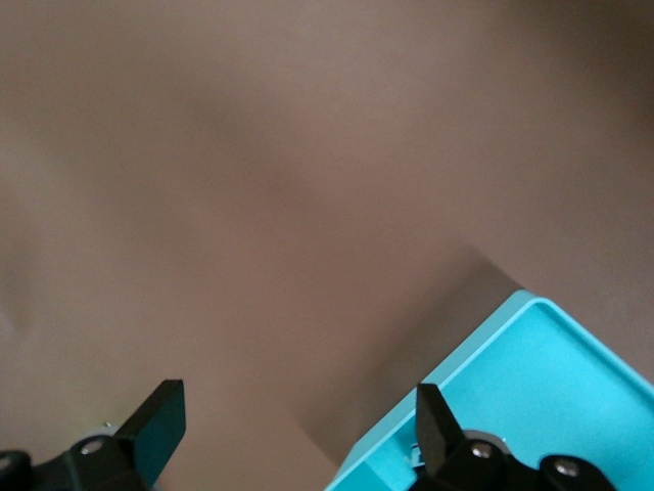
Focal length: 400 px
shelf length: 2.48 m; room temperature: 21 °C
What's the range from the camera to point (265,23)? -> ~45.3 centimetres
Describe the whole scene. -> A smooth, brownish surface fills most of the view, with soft shadows across it. A light blue open container sits at the lower right, partly cut off by the edge of the photo. Two black gripper fingers with metal screws reach in from the bottom.
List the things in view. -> Blue container, black gripper fingers, brownish surface
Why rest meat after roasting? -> Resting helps the meat keep more of its juices when it is cut.
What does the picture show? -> Two black gripper fingers are seen over a plain brownish surface, with a light blue open container at the lower right.
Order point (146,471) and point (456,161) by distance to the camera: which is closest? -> point (146,471)
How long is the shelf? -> 2.48 m
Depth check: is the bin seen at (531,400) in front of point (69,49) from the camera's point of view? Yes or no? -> yes
